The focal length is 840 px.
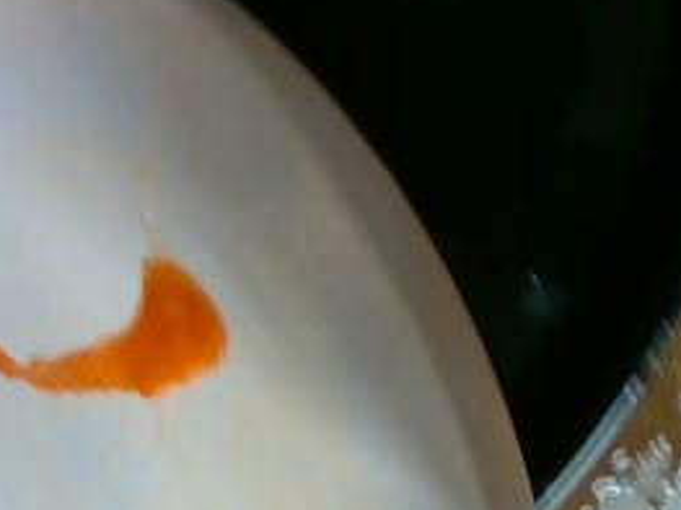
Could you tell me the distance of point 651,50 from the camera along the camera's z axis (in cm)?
15.8

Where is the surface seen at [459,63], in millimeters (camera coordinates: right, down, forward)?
(24, -38, 170)

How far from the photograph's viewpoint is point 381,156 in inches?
7.00

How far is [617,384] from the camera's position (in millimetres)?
158

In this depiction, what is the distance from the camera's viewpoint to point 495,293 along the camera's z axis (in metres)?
0.180

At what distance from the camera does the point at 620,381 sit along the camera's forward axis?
6.19 inches

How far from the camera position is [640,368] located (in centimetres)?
15.5

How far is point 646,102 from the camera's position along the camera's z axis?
0.523 ft

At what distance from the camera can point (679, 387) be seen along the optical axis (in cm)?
17.8

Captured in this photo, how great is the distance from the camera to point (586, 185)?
0.169 m
